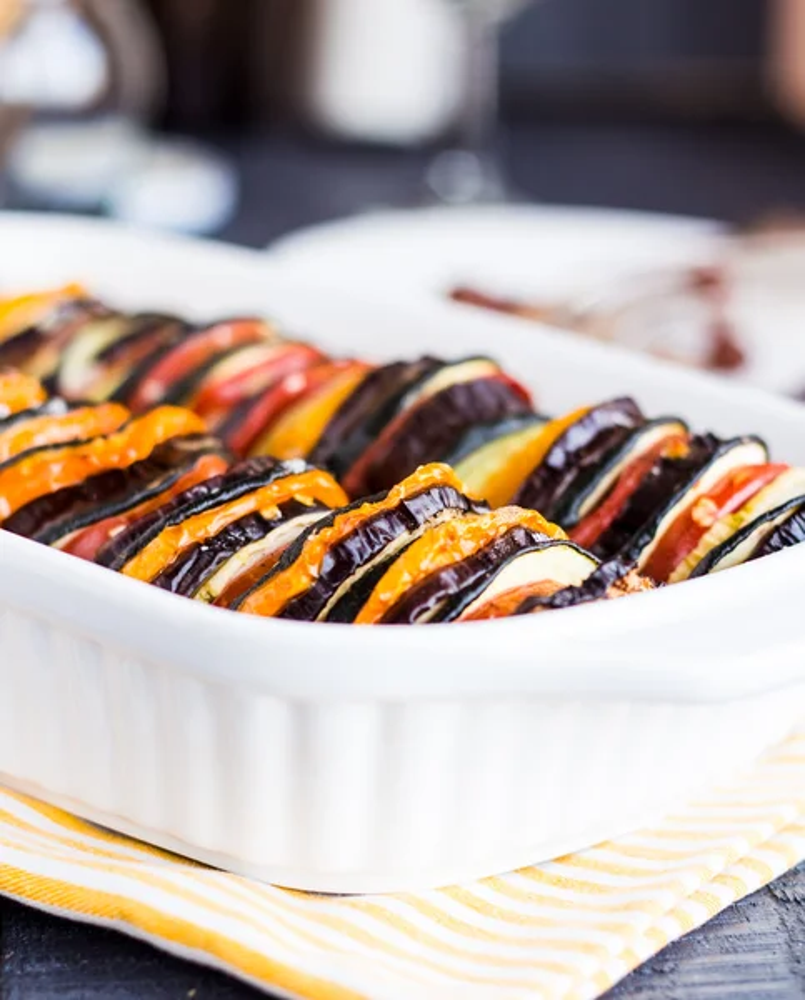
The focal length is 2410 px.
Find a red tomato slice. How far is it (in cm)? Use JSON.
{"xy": [195, 357], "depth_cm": 78.3}
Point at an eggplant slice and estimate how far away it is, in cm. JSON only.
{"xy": [359, 549], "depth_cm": 60.1}
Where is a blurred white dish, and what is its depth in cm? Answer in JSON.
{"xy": [489, 249], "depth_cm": 113.3}
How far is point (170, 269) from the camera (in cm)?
90.7
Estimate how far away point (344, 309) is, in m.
0.855
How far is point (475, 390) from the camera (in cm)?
71.9
